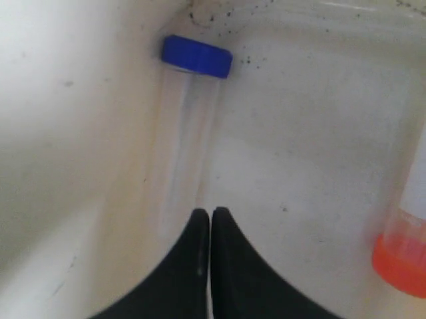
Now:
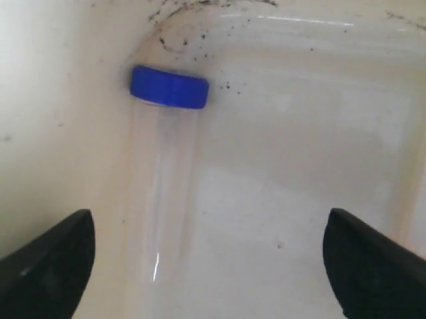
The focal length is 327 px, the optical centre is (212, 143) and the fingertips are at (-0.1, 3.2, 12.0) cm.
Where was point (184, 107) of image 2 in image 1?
[209, 75]
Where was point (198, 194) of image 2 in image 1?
[214, 159]
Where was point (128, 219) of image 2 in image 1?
[150, 176]
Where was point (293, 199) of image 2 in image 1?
[299, 168]
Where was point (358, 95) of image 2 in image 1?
[365, 74]
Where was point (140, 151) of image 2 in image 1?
[166, 114]
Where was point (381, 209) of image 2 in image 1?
[377, 180]
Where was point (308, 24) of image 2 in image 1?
[324, 6]
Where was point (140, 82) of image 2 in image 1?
[171, 48]
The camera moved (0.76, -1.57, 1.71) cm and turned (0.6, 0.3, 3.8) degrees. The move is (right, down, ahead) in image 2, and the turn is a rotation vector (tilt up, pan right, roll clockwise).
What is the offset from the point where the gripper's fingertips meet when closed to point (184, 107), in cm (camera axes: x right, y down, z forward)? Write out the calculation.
Match in image 1: (209, 75)
Lens distortion: small
Corrected for the turn = (209, 75) rotated by (-0.6, -0.3, -3.8) degrees = (203, 79)
Parallax in y = 79 − 107 = -28 px
Pixels from centre = 79 − 143 = -64 px
Depth = (focal length × move down − pixels from centre × move ahead) / parallax = (327 × (-1.57) − (-64) × 1.71) / (-28) = (-513.39 − (-109.44)) / (-28) = -403.95 / (-28) = 14.4 cm
Right of the camera = (x − centre x) × depth / focal length = (184 − 212) × 14.4 / 327 = -1.2 cm
Down from the camera = (y − centre y) × depth / focal length = (107 − 143) × 14.4 / 327 = -1.6 cm
From the fingertips = (right, down, depth) − fingertips = (-1.2, -1.6, 14.4) − (-0.1, 3.2, 12.0) = (-1.1, -4.8, 2.4) cm
Between the fingers? no
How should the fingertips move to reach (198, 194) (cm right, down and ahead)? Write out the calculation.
Match in image 1: (214, 159)
Lens distortion: small
Corrected for the turn = (214, 159) rotated by (-0.6, -0.3, -3.8) degrees = (213, 162)
Parallax in y = 162 − 194 = -32 px
Pixels from centre = 162 − 143 = 19 px
Depth = (focal length × move down − pixels from centre × move ahead) / parallax = (327 × (-1.57) − 19 × 1.71) / (-32) = (-513.39 − 32.49) / (-32) = -545.88 / (-32) = 17.1 cm
Right of the camera = (x − centre x) × depth / focal length = (198 − 212) × 17.1 / 327 = -0.7 cm
Down from the camera = (y − centre y) × depth / focal length = (194 − 143) × 17.1 / 327 = 2.7 cm
From the fingertips = (right, down, depth) − fingertips = (-0.7, 2.7, 17.1) − (-0.1, 3.2, 12.0) = (-0.6, -0.5, 5.1) cm
Between the fingers? no
